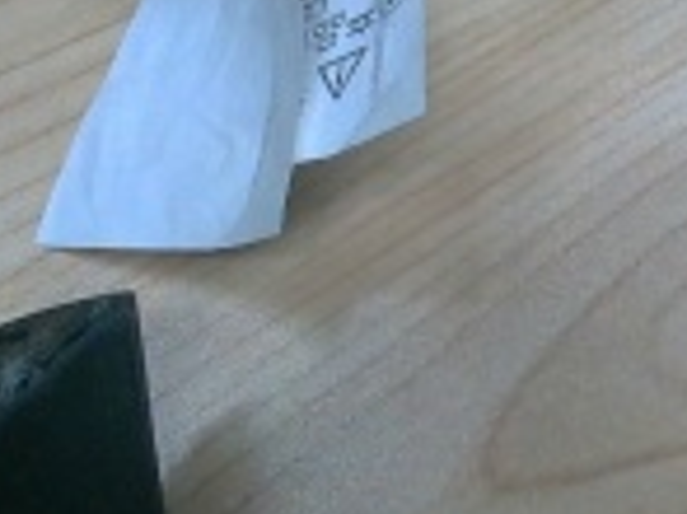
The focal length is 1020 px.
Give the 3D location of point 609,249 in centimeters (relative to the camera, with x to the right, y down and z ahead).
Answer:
(2.8, -0.1, 10.5)

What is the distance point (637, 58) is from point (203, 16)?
51 mm

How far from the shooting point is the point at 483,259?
107 mm

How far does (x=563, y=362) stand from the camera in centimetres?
10.1

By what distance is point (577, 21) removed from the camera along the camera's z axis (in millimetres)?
119

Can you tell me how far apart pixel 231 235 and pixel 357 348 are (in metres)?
0.017

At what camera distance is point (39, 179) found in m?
0.122

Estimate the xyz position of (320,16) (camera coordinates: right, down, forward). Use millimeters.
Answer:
(-2, -23, 103)

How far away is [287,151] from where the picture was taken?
0.333 feet

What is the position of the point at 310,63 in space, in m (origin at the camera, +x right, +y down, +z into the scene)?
(-0.003, -0.019, 0.102)

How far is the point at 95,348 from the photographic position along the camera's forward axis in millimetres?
83

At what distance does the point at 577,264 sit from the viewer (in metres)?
0.105

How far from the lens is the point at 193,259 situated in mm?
114

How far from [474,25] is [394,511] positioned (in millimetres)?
58

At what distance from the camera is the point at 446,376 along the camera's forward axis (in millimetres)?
103
